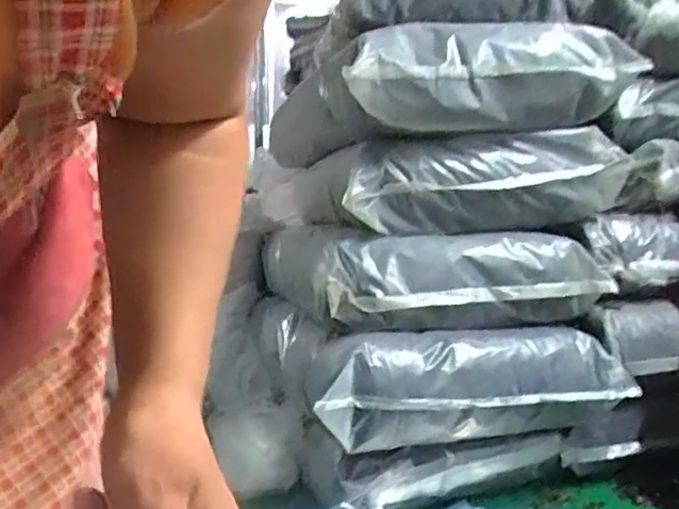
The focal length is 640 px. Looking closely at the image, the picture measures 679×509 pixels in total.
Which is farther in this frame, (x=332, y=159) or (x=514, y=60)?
(x=332, y=159)

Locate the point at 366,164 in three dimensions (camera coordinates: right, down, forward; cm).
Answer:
(5.1, -17.0, 121.1)

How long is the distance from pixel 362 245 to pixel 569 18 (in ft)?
2.18

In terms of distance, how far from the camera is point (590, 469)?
130.6cm

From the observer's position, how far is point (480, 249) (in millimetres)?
1295

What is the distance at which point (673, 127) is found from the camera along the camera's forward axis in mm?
1390

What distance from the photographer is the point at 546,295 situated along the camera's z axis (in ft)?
4.12

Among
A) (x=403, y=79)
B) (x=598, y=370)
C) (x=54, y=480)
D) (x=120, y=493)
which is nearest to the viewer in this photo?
(x=120, y=493)

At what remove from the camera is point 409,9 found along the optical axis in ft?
4.15

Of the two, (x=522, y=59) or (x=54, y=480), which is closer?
(x=54, y=480)

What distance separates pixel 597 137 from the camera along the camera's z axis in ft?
4.46

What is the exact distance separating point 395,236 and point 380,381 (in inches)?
11.48

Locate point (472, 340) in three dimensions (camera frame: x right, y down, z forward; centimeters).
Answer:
(24.5, 15.8, 118.5)

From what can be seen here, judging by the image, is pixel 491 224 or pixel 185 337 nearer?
pixel 185 337

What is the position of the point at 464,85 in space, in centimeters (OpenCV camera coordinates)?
(23.3, -31.5, 119.6)

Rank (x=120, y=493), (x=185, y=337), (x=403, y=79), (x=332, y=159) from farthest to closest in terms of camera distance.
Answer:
(x=332, y=159), (x=403, y=79), (x=185, y=337), (x=120, y=493)

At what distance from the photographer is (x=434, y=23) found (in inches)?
49.42

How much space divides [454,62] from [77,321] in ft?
3.02

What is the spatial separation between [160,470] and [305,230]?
1.22m

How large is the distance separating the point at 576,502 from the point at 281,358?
0.68 meters

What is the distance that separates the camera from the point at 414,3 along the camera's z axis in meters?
1.27

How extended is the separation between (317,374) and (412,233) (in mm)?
328

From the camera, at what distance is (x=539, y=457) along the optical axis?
50.32 inches
